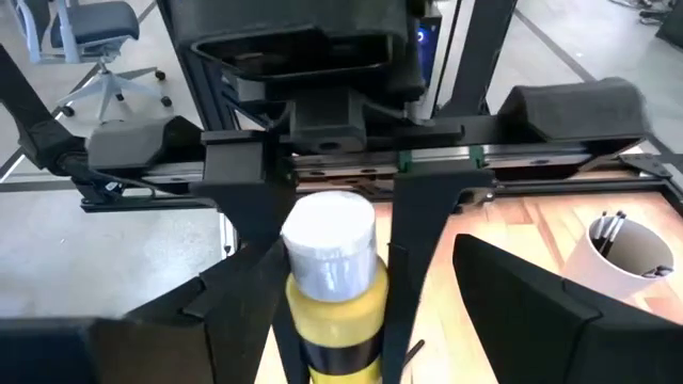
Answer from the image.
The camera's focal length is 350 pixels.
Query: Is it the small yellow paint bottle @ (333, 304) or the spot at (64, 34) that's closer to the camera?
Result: The small yellow paint bottle @ (333, 304).
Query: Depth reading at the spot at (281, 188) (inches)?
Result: 4.8 inches.
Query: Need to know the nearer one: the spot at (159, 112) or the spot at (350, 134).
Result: The spot at (350, 134).
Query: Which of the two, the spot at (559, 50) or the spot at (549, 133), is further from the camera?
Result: The spot at (559, 50).
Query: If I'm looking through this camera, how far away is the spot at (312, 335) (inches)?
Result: 4.1 inches.
